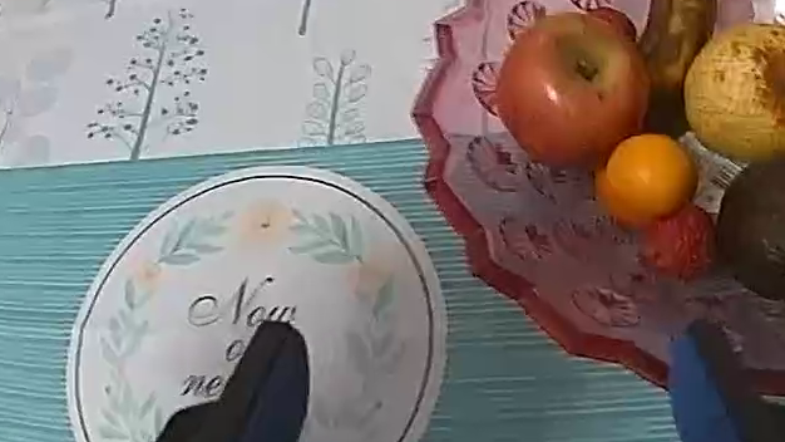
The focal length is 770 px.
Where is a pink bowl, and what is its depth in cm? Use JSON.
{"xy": [487, 138], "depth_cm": 34.2}
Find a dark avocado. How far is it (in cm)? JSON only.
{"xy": [784, 232], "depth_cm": 27.7}
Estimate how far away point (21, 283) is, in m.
0.38
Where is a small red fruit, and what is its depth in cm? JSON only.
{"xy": [677, 245], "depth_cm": 30.3}
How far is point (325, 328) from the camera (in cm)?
34.7
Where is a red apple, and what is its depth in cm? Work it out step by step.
Pixel: (571, 88)
Opposite edges: (566, 167), (576, 9)
Apparent size = sqrt((576 - 566)^2 + (167 - 9)^2) = 158 px
True size: about 6.6 cm
Depth = focal length * true size / apparent size = 770 * 6.6 / 158 = 32.2 cm
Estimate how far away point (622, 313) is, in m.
0.28
